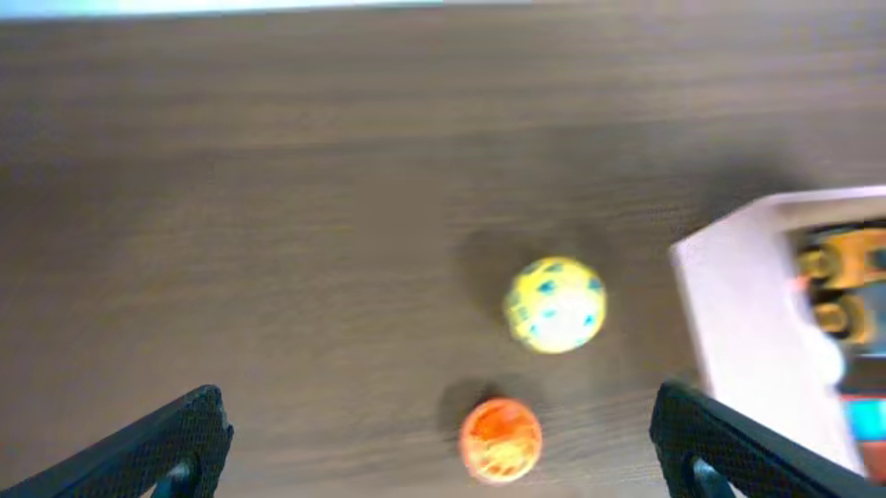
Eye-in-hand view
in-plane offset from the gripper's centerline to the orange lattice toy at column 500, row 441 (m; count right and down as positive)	[0.04, 0.18]
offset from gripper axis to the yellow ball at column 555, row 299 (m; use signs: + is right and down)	[0.07, 0.09]
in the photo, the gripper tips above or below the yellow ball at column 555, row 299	below
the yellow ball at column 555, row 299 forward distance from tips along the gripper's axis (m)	0.18
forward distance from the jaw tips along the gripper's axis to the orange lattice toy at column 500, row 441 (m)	0.14
